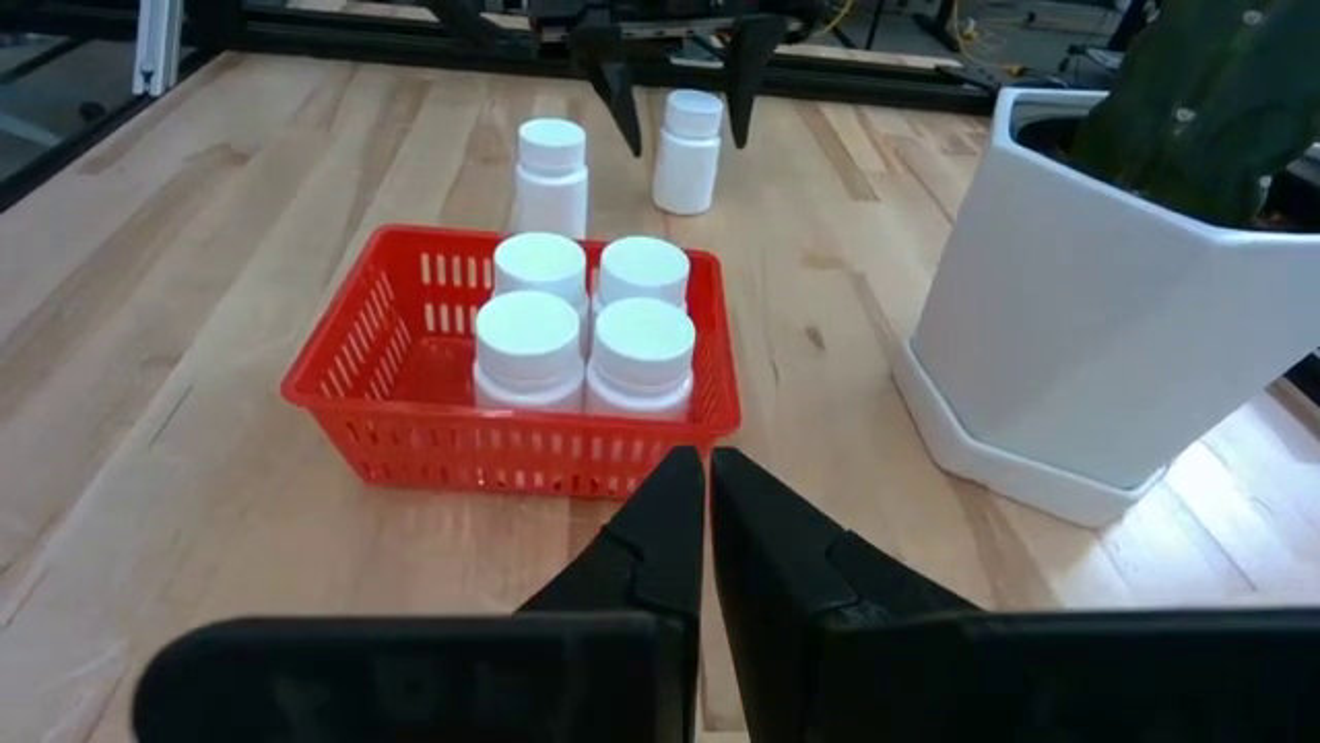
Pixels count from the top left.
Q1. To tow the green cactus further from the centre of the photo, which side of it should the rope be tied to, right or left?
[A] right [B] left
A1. A

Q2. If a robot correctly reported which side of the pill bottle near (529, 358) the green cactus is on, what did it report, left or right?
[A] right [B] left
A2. A

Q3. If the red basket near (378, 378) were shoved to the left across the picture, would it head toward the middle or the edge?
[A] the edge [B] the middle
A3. A

